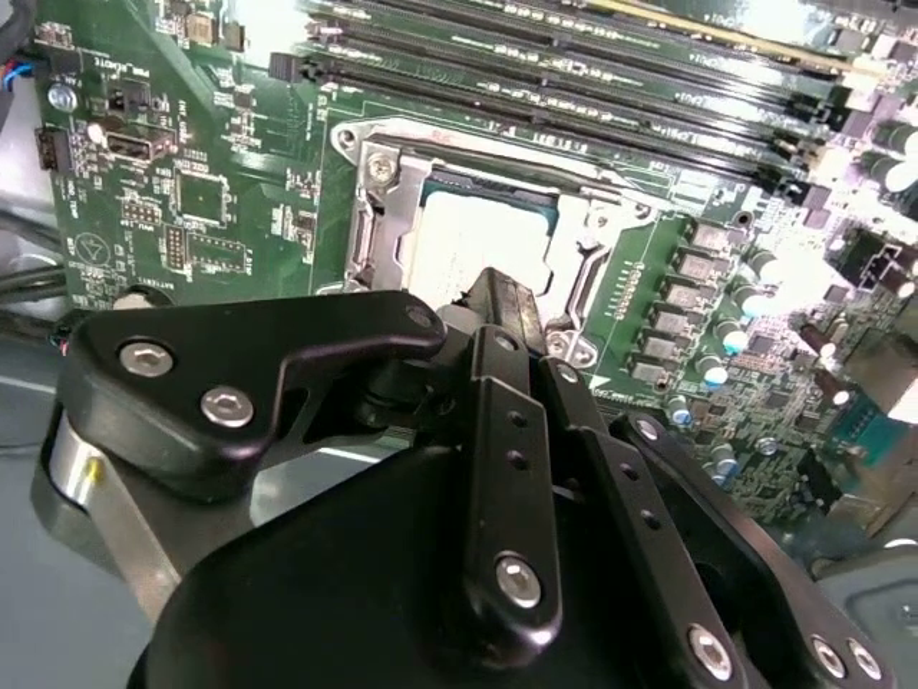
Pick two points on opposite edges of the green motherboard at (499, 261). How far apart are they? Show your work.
Physical size ~ 28.0 cm
Edges: (68, 261), (907, 261)
Apparent size = 907 - 68 = 839 px
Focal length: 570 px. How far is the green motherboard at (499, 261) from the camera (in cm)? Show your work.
Distance from the camera = focal length * physical size / apparent size = 570 * 28.0 / 839 = 19.0 cm
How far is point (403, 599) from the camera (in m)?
0.063
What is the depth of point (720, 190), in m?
0.173
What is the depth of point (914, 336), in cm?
18.2
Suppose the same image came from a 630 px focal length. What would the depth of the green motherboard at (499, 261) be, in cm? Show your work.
Distance from the camera = focal length * physical size / apparent size = 630 * 28.0 / 839 = 21.0 cm
